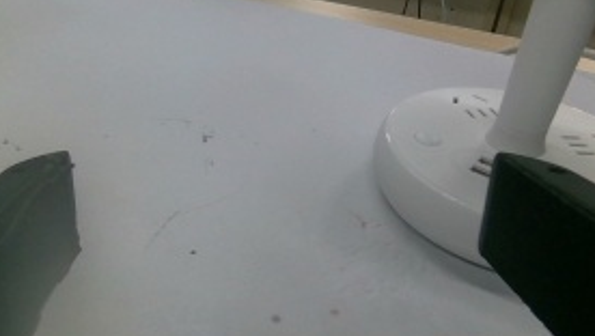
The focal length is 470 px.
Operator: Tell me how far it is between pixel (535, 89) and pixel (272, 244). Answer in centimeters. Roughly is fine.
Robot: ~12cm.
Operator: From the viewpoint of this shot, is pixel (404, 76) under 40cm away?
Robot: Yes.
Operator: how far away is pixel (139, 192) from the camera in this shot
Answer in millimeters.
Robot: ~224mm.
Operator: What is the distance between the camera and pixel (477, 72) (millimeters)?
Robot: ~354mm.
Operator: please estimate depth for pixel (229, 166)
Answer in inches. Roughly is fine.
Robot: ~10in.
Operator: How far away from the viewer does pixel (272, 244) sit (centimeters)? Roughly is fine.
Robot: ~20cm.
